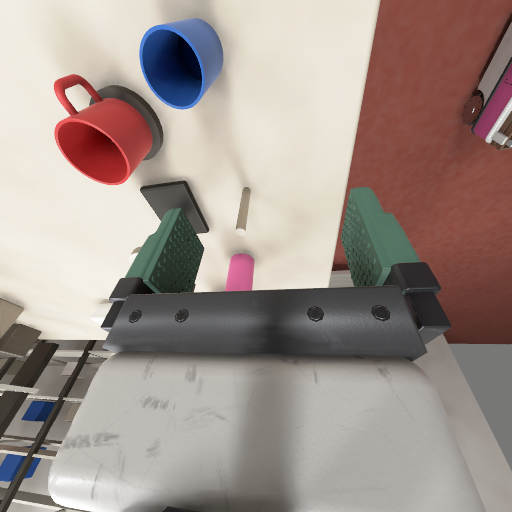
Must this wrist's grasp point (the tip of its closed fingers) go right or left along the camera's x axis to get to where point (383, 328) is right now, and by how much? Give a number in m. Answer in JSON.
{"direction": "right", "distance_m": 0.029}

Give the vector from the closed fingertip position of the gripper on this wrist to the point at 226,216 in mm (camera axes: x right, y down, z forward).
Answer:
(-85, -86, 424)

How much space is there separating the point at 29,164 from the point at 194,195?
14.65 inches

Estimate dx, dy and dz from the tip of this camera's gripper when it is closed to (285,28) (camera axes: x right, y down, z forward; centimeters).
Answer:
(3.5, -29.4, 15.5)

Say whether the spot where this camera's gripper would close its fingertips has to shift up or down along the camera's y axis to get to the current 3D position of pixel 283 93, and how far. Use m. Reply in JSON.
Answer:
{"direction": "up", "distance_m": 0.248}

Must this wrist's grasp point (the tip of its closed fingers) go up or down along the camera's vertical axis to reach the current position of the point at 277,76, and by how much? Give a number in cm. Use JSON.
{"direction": "up", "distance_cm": 26.2}

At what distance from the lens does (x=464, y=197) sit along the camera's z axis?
1323 mm

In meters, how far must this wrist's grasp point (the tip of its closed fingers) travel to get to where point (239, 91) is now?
0.332

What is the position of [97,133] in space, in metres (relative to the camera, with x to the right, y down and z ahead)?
(-0.285, -0.220, 0.370)

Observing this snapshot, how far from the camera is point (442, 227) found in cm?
152.4

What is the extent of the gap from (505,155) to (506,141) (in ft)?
1.699

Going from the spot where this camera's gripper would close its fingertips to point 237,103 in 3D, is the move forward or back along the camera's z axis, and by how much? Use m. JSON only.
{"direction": "forward", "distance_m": 0.225}

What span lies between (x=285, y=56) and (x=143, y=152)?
10.76 inches

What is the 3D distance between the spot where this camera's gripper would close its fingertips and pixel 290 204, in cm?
40.4

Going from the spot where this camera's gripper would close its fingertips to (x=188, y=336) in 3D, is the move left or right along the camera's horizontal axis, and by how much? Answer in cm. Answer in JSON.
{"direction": "left", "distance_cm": 2.7}

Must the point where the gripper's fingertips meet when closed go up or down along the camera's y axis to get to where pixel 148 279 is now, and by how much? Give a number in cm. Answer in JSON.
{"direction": "down", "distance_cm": 3.1}

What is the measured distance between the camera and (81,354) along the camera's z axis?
2.381 meters

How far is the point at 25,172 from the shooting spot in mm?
487

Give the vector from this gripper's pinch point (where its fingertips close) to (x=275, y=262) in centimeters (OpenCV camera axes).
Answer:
(6.1, 4.3, 56.9)

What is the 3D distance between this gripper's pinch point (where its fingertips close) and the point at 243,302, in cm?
7.2
